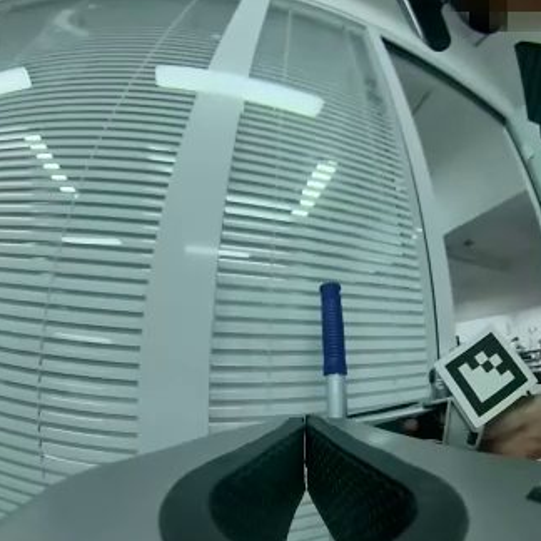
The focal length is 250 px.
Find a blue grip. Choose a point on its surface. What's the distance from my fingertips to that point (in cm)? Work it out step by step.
Where the fingertips would meet: pixel (314, 408), depth ≈ 11.0 cm
Blue grip: pixel (334, 364), depth ≈ 30.7 cm
Forward = object depth − fingertip depth = 30.7 − 11.0 = 19.7 cm
Right of the fingertips ≈ 3.9 cm
Down from the fingertips ≈ 3.8 cm
Total distance = √(forward² + right² + down²) = √(19.7² + 3.9² + 3.8²) = 20.4 cm
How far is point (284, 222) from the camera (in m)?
0.42
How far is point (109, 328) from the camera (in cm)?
29.9
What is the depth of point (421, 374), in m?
0.44
